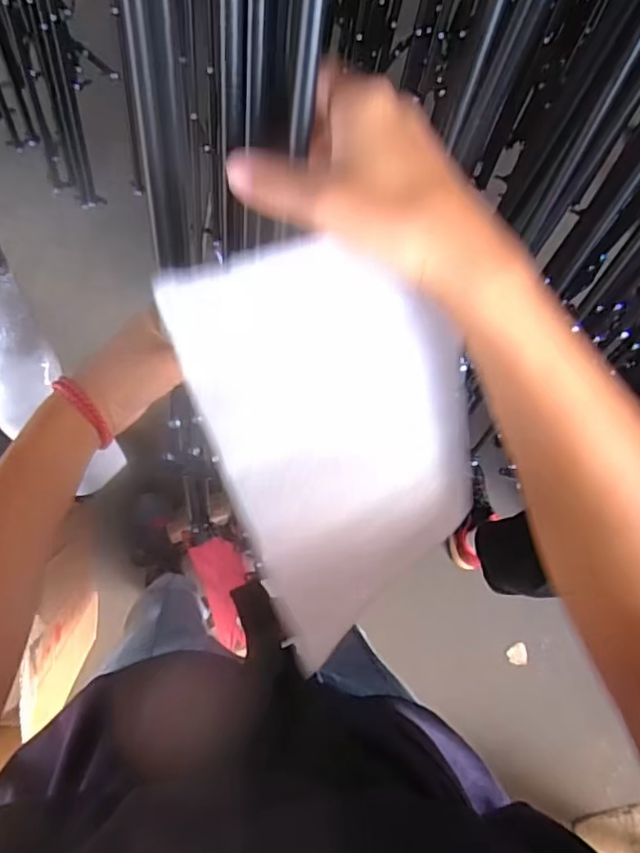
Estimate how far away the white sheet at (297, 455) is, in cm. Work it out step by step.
Edges: (161, 275), (317, 671)
Physical span ≈ 17.6 cm
Apparent span = sqrt((317 - 161)^2 + (671 - 275)^2) = 426 px
Focal length ≈ 600 px
Distance from the camera = focal length * physical span / apparent span = 600 * 17.6 / 426 = 24.8 cm
